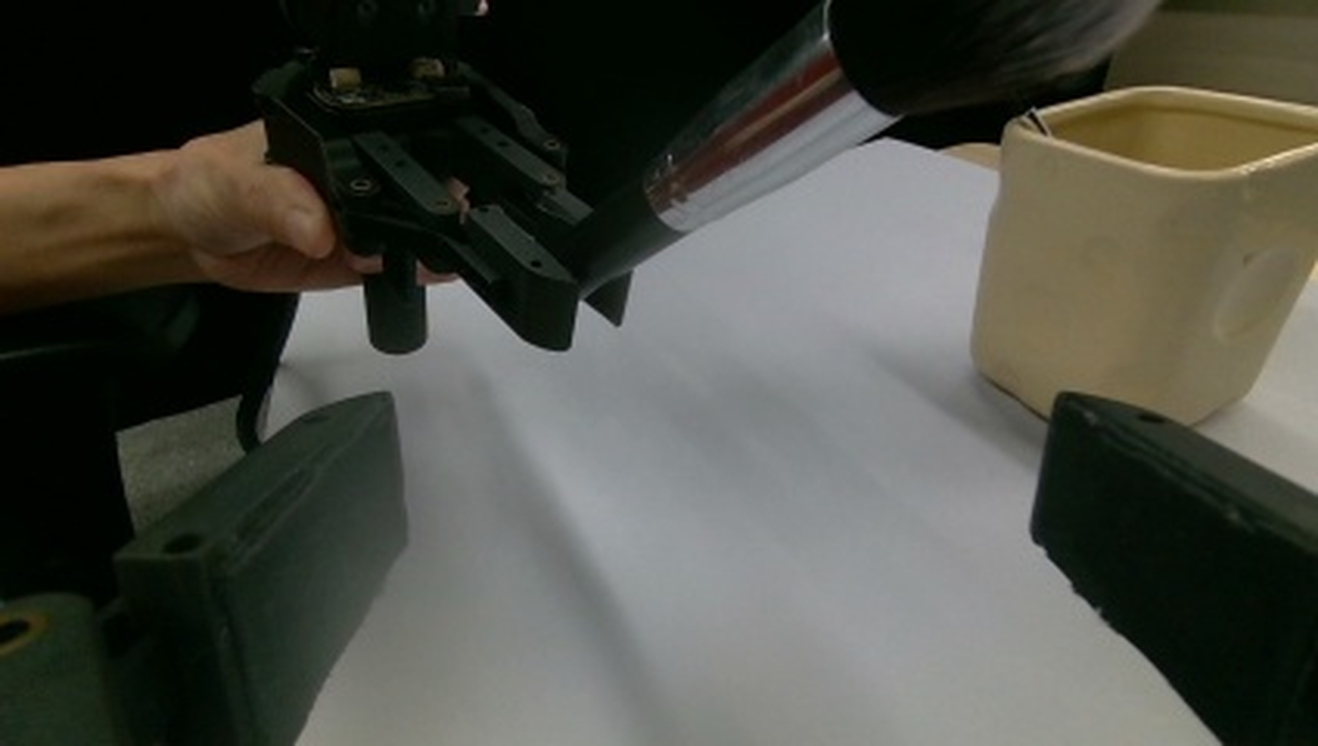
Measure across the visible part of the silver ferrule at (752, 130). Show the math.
True size ≈ 1.8 cm
Edge pixels: (727, 88), (783, 181)
Apparent size = sqrt((783 - 727)^2 + (181 - 88)^2) = 109 px
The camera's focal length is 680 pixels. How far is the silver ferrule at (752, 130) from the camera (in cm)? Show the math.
Distance = focal length * true size / apparent size = 680 * 1.8 / 109 = 11.2 cm
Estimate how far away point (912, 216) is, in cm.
45.0
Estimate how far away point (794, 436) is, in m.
0.281
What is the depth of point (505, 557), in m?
0.246
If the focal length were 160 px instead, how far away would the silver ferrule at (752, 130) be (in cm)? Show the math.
Distance = focal length * true size / apparent size = 160 * 1.8 / 109 = 2.6 cm
